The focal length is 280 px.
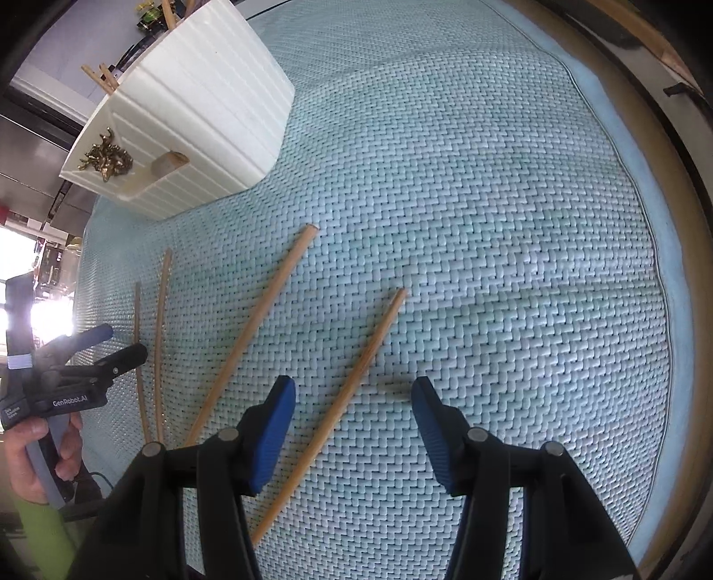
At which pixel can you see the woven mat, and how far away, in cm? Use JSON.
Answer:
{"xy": [490, 179], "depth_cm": 12.8}

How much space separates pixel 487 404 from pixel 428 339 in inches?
1.74

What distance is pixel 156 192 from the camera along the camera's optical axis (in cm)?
15.9

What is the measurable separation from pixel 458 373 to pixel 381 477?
0.222 ft

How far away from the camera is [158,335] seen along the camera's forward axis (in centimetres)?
18.8

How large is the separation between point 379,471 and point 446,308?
9.0cm

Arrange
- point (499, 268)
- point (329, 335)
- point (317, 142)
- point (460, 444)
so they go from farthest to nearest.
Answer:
point (317, 142) → point (329, 335) → point (499, 268) → point (460, 444)

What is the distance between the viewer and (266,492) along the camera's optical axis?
141 millimetres

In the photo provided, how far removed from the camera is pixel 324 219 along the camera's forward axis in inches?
6.04

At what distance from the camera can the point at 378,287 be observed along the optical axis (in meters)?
0.140

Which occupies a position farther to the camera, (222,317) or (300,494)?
(222,317)

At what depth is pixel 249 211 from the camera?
17.2 centimetres

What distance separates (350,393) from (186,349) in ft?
0.420

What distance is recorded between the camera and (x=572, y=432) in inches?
3.79

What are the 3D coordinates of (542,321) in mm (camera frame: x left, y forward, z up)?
(-93, 111, -6)

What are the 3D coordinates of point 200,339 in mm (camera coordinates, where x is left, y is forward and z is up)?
(106, 171, -22)

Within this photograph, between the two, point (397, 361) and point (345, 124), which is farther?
point (345, 124)

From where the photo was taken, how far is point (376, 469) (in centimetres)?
12.5
